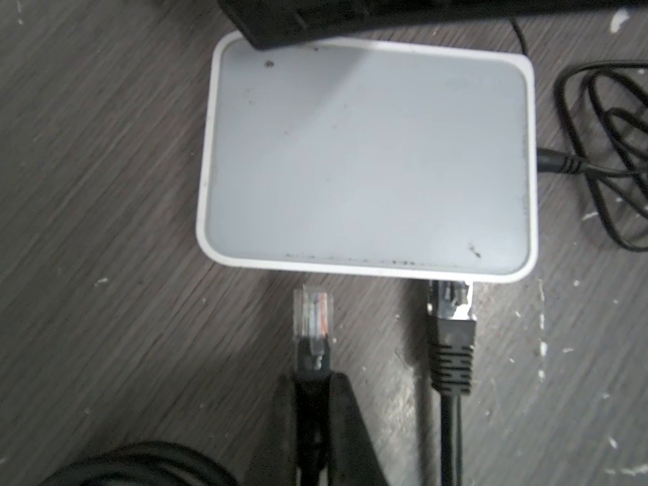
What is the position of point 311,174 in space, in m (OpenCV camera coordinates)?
(-0.004, -0.020, 0.094)

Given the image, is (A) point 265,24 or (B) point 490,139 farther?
(B) point 490,139

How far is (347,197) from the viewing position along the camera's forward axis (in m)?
0.095

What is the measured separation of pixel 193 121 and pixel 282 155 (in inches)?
1.77

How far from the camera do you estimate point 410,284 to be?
118mm

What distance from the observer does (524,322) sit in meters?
0.121

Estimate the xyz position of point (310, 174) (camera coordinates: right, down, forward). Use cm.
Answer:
(-0.4, -2.0, 9.4)

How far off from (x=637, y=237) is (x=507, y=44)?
87 millimetres

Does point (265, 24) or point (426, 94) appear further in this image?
point (426, 94)

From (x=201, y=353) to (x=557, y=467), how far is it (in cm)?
13.1

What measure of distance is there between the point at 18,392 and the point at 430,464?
0.466ft

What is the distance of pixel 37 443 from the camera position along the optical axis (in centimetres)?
10.4

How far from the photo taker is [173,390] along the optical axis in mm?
109

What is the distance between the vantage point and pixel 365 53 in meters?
0.097

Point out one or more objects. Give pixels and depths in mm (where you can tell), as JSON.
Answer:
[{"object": "barrel connector", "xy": [557, 163], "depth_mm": 121}, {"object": "clear plug", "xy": [313, 313]}, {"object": "switch", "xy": [364, 158], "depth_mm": 96}]

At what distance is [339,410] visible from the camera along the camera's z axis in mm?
80

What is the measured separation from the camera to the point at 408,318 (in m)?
0.117

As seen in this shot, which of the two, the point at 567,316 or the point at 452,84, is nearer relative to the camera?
the point at 452,84
